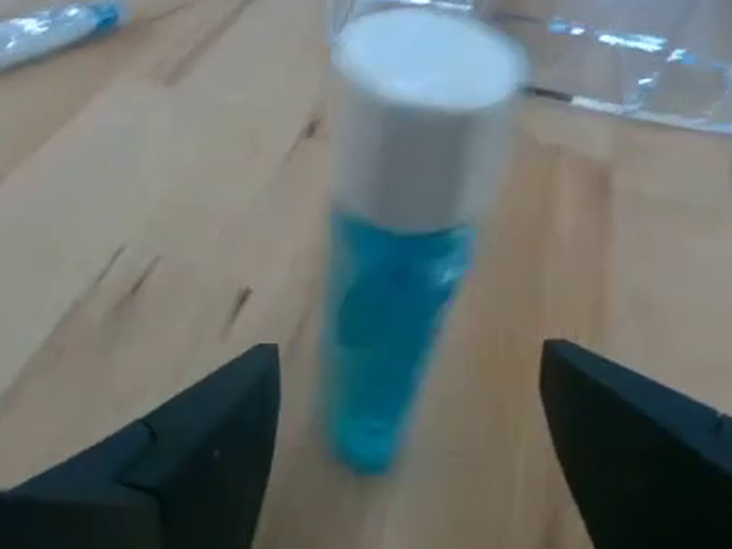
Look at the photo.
fingertips → the white cap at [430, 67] ... 5.7 cm
